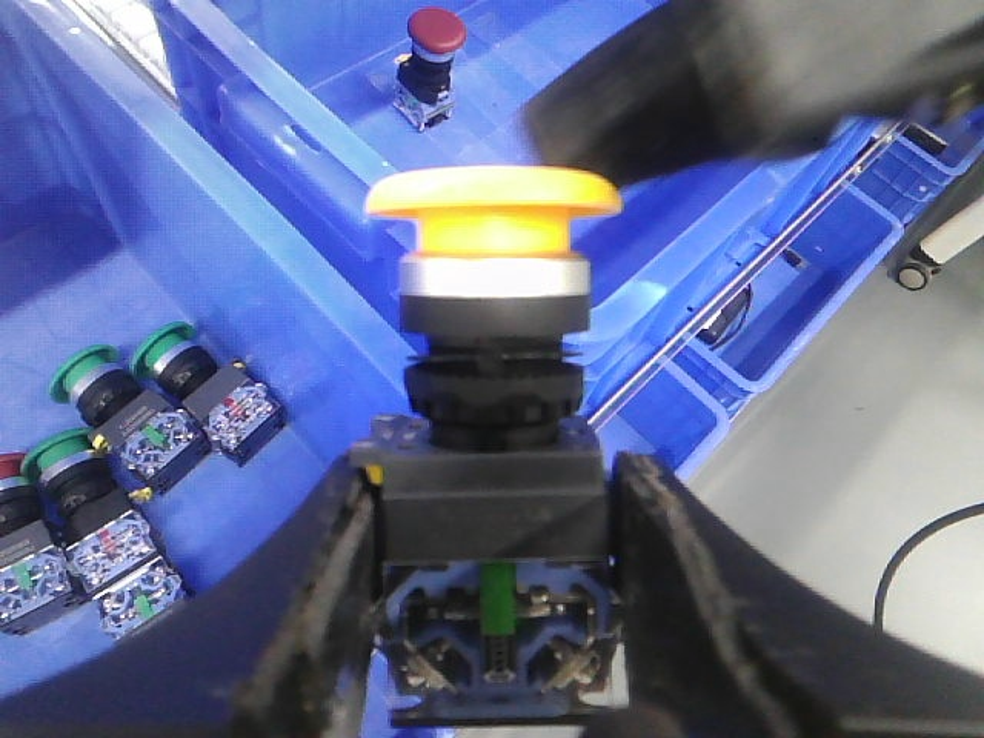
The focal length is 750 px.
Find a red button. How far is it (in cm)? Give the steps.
Position in the image: (435, 29)
Edge pixels: (408, 30), (466, 30)
Size in the image = 466 - 408 = 58 px
Actual size ≈ 3.9 cm
Distance from the camera = focal length × actual size / size in the image = 750 × 3.9 / 58 = 50.4 cm
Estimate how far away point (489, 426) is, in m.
0.11
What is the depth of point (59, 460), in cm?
35.9
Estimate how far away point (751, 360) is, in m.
1.10
